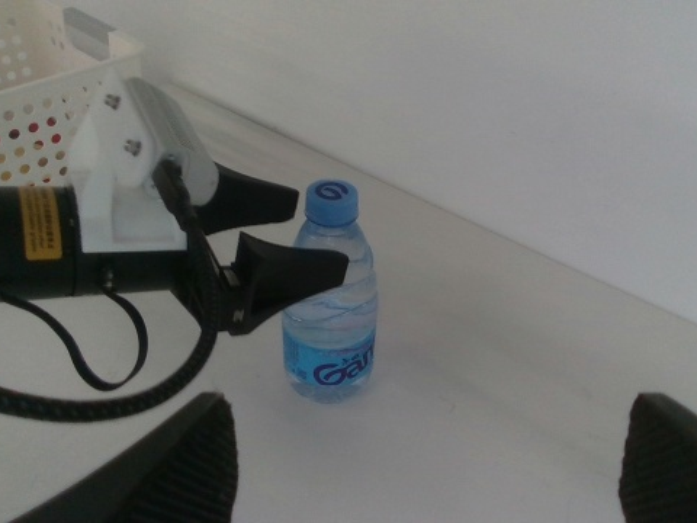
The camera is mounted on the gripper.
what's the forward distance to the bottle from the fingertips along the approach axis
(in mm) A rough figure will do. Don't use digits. two hundred eighty millimetres
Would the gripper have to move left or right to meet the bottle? left
